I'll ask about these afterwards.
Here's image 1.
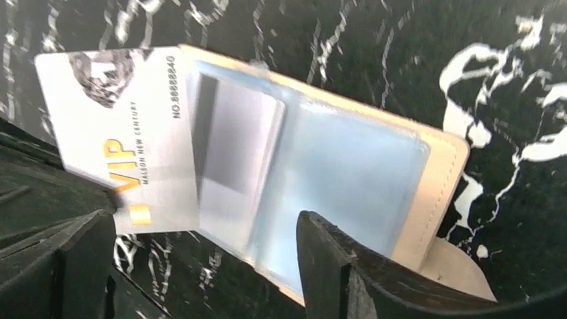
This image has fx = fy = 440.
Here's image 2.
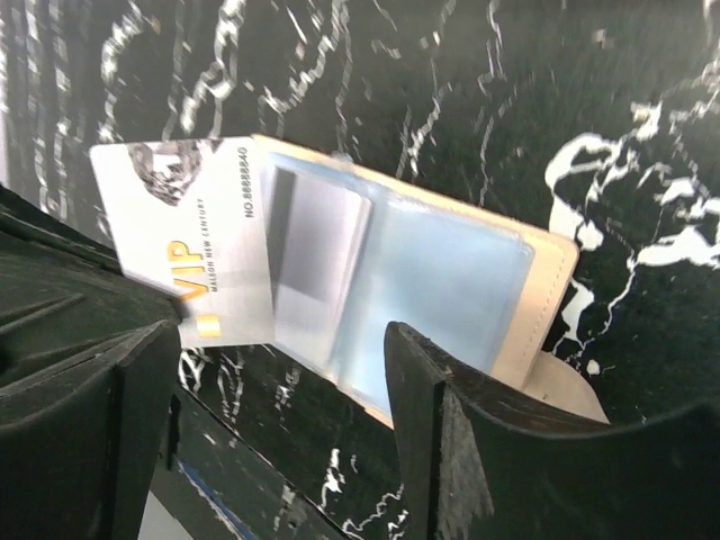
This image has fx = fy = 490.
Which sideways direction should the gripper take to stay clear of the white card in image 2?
right
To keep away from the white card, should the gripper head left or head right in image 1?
right
